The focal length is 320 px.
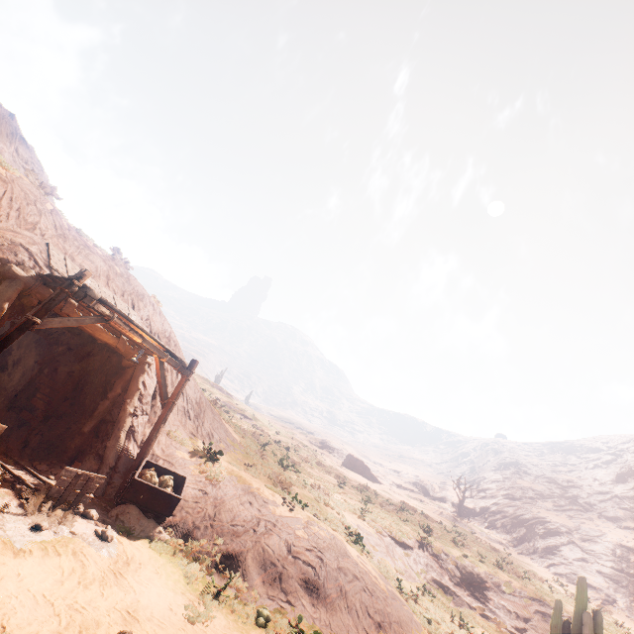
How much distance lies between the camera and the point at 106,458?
10039mm

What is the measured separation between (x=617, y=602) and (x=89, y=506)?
1836 inches

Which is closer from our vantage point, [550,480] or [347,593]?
[347,593]

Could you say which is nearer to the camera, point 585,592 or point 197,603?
point 197,603

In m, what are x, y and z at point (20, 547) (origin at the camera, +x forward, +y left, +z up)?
(5.73, 5.36, -4.16)

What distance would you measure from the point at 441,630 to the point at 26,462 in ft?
52.6

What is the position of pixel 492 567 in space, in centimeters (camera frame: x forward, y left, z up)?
(2189, -1214, -1727)

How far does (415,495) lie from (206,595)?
60055 millimetres

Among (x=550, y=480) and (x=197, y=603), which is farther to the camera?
(x=550, y=480)

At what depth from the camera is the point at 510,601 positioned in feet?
60.3

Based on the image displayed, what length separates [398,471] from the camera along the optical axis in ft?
220

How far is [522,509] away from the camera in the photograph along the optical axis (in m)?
49.0

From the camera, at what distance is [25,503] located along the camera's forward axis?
640cm

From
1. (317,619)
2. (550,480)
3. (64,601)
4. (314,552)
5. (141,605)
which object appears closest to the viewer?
(64,601)

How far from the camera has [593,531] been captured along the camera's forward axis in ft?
139

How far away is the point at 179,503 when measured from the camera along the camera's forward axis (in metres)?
10.1

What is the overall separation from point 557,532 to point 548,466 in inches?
1250

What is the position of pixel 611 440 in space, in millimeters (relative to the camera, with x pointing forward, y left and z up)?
(74000, -68797, -28791)

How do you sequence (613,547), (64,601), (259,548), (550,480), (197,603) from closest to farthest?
(64,601) < (197,603) < (259,548) < (613,547) < (550,480)

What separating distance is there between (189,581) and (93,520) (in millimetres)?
2813

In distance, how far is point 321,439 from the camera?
6394 cm

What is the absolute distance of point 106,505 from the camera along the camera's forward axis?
912 centimetres

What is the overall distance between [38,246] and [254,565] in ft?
37.6
